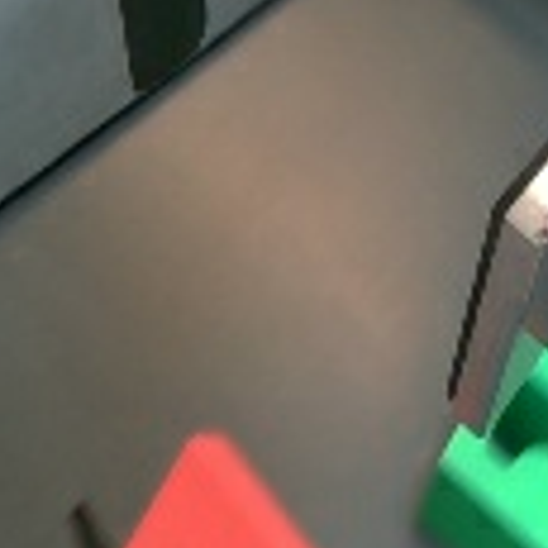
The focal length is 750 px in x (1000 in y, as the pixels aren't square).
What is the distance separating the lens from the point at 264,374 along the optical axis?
38.9 cm

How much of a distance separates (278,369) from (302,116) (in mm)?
139

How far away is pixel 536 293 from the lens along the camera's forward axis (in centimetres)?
11.3

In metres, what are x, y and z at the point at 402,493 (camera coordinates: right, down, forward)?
(0.064, 0.082, 0.365)

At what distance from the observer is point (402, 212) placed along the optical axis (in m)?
0.444

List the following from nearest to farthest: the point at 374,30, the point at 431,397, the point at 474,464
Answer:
the point at 474,464, the point at 431,397, the point at 374,30

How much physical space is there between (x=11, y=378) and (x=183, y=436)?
91mm

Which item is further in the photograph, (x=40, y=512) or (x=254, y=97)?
(x=254, y=97)

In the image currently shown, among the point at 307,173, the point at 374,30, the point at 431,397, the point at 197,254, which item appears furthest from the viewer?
the point at 374,30

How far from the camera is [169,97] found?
1.539ft

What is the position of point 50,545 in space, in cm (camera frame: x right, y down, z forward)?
(-10.4, 9.5, 33.9)

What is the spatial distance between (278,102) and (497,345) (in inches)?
14.44

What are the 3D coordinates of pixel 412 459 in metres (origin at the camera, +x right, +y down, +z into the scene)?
(0.070, 0.071, 0.373)

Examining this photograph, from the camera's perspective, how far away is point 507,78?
0.502 meters

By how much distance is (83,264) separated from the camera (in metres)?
0.409

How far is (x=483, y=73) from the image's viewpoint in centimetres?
50.2

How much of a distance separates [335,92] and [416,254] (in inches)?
4.09

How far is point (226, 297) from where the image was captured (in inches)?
16.05

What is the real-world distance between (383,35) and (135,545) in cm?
34.6

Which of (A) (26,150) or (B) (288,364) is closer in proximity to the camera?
(B) (288,364)

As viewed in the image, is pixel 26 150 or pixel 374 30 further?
pixel 374 30

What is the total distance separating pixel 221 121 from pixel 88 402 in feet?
0.531

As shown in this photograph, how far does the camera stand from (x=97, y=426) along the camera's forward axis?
0.368m
